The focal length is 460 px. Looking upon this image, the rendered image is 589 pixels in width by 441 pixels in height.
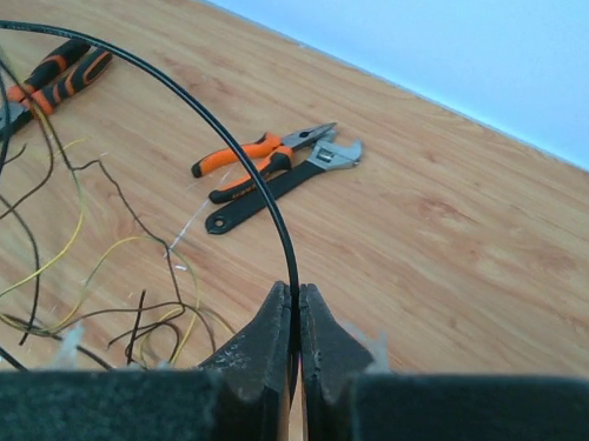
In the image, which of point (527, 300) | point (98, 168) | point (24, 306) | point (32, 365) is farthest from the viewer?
point (98, 168)

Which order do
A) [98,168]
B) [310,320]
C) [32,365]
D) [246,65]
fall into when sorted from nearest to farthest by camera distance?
[310,320]
[32,365]
[98,168]
[246,65]

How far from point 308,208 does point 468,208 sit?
162 mm

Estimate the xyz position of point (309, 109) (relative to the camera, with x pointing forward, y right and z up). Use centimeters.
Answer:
(53.7, 1.7, 12.9)

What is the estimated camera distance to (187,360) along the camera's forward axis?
351 mm

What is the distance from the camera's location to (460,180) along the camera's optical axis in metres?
0.483

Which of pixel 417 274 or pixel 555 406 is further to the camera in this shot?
pixel 417 274

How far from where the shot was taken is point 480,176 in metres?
0.488

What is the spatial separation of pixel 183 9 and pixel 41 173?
0.330 metres

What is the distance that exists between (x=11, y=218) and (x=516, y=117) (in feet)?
1.794

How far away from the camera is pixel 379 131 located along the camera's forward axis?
52.2 centimetres

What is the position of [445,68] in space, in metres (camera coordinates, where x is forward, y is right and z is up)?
(0.548, 0.181, 0.181)

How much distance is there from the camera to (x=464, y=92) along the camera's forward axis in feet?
1.814

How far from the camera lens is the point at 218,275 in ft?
1.304

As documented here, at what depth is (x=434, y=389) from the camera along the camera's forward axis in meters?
0.033

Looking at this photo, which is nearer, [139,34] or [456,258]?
[456,258]

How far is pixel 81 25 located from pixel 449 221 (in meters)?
0.532

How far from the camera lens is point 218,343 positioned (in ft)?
1.181

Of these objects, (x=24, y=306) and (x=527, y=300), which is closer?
(x=24, y=306)

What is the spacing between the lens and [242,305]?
15.02 inches

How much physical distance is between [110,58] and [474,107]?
444mm

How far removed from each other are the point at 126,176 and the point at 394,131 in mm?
294

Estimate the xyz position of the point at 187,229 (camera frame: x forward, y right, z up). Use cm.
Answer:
(42.4, -9.8, -0.9)
